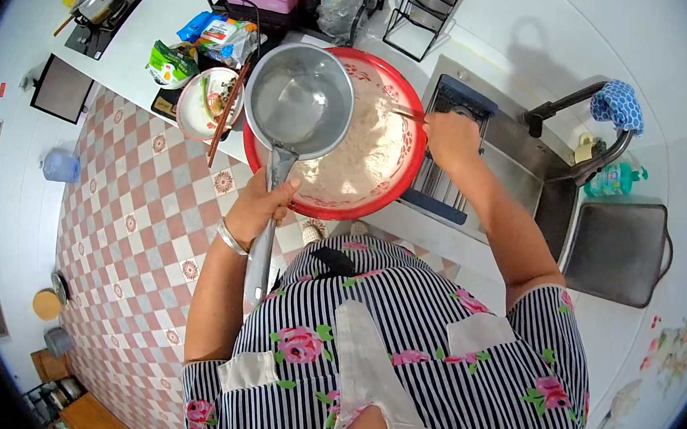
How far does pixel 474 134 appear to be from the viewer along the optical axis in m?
0.336

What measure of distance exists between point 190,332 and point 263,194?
23.7cm

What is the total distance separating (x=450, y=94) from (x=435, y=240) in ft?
1.394

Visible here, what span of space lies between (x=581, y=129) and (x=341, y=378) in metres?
1.022

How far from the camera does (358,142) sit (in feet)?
1.812

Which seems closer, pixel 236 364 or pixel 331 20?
pixel 236 364

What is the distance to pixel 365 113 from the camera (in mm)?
540

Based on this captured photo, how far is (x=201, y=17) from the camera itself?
0.436 metres

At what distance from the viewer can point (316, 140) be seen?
0.462 meters

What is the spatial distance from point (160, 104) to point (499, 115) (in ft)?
3.142

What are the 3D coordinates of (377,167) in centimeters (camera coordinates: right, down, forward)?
(7.1, -9.8, 53.2)

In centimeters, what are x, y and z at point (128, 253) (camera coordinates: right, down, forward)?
(-157.5, 33.9, 137.8)

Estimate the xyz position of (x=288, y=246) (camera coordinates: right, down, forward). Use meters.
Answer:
(-0.291, 0.172, 1.336)

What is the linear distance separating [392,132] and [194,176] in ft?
4.302

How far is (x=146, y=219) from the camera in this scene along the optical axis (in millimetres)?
1352

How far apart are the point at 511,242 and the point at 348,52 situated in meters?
0.481

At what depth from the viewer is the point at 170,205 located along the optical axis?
1.372 m

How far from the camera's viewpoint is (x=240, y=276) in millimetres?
319

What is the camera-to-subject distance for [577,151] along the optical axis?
2.006ft
